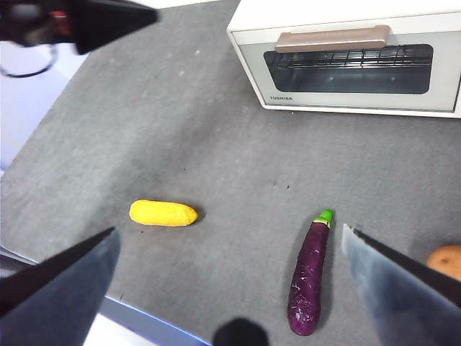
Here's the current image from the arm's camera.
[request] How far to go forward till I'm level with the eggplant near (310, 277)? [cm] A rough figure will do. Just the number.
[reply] 22
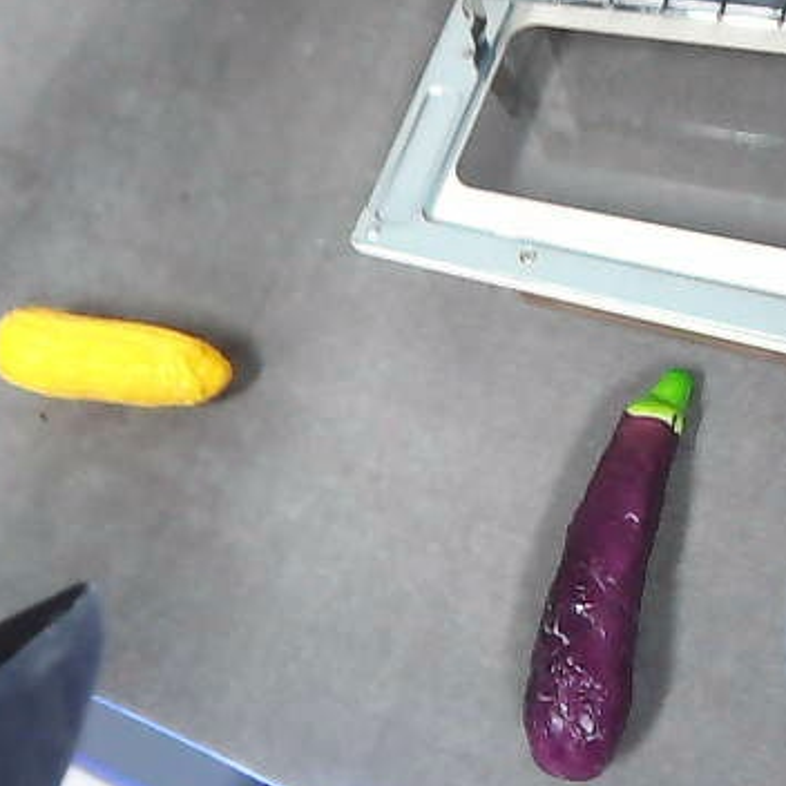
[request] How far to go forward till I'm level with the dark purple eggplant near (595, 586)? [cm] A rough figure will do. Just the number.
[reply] 22
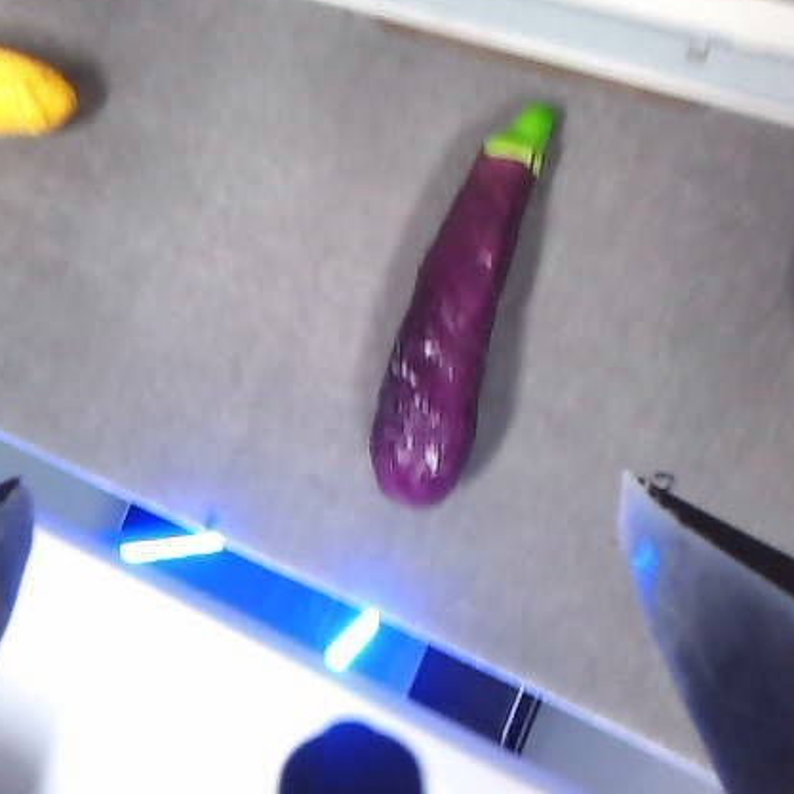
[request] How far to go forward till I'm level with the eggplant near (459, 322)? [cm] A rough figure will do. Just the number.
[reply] 19
